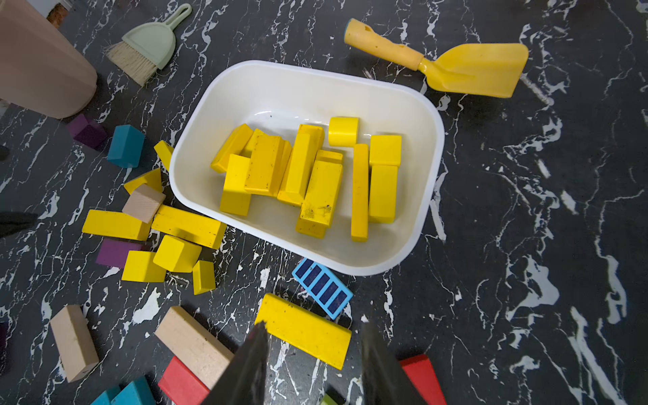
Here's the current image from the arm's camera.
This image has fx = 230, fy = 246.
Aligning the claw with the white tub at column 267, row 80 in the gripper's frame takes 6 centimetres left and 9 centimetres up.
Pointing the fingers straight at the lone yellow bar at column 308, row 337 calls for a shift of 1 centimetre left and 11 centimetres down.
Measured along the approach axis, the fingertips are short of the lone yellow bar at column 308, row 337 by 7 centimetres.
